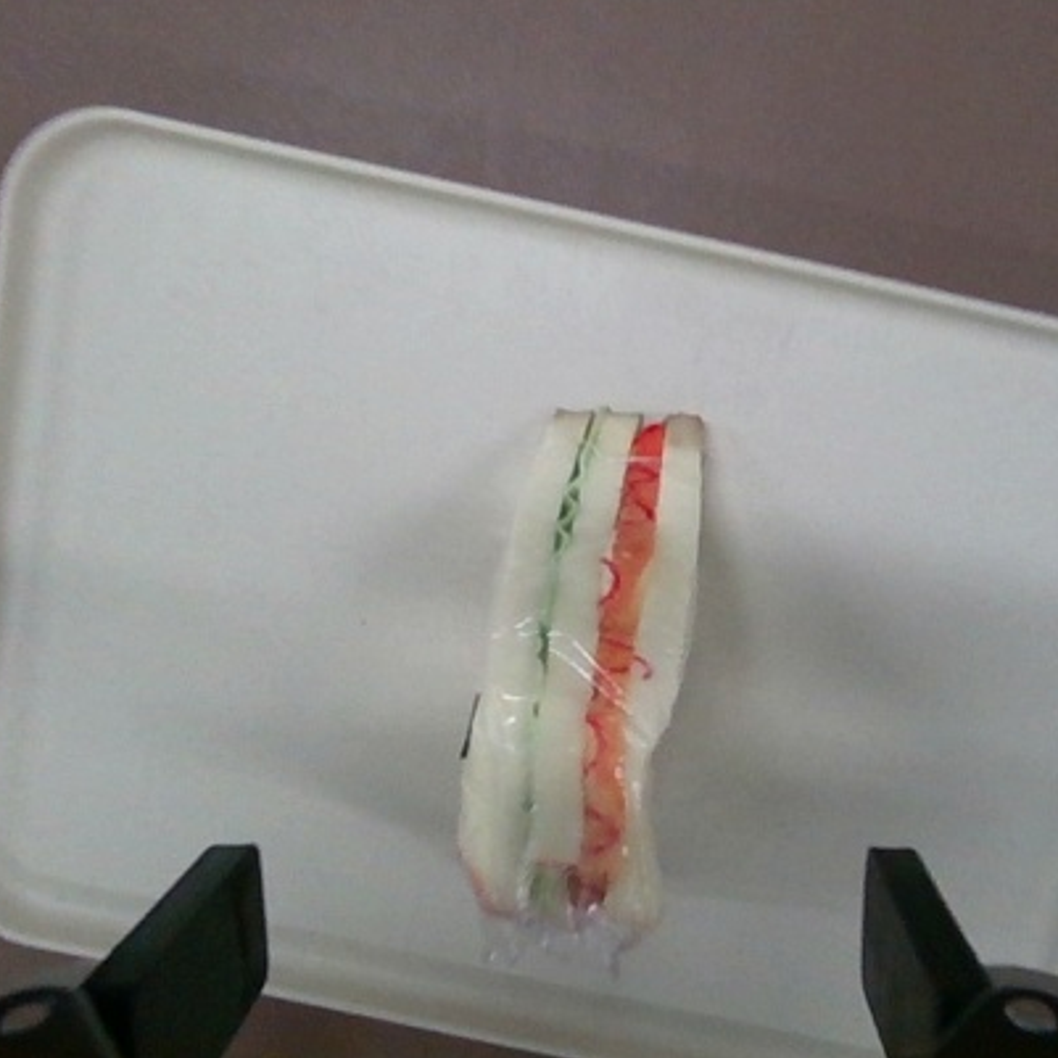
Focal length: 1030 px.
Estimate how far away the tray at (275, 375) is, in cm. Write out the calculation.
Actual size ≈ 26.7 cm
Edges: (476, 1034), (655, 230)
Size in pixels = sqrt((655 - 476)^2 + (1034 - 230)^2) = 824 px
Depth = focal length * actual size / size in pixels = 1030 * 26.7 / 824 = 33.4 cm
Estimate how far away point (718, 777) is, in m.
0.325
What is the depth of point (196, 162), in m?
0.297
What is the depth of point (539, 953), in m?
0.338
